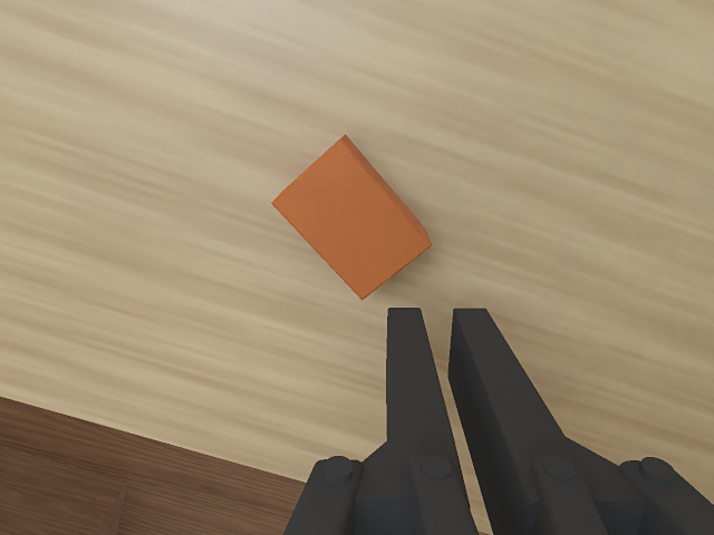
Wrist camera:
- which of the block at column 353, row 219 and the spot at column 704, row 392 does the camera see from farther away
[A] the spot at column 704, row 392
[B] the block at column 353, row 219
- [A] the spot at column 704, row 392
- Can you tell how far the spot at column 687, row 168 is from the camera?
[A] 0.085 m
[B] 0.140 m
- [B] 0.140 m
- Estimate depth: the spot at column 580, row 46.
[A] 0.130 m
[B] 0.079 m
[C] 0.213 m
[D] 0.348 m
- [A] 0.130 m
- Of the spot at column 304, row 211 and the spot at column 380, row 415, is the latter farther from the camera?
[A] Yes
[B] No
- [A] Yes
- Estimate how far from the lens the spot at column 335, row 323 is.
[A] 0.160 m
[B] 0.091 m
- [A] 0.160 m
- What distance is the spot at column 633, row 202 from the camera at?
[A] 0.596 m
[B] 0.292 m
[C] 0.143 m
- [C] 0.143 m
